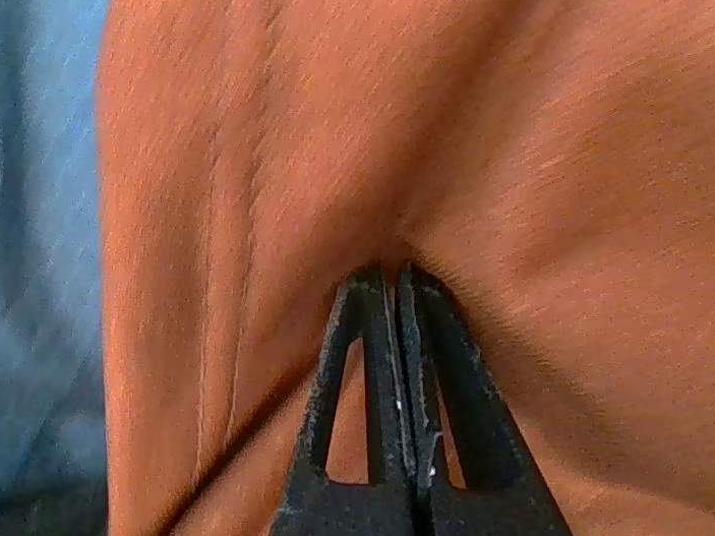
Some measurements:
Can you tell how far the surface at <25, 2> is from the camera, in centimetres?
That's 13 cm.
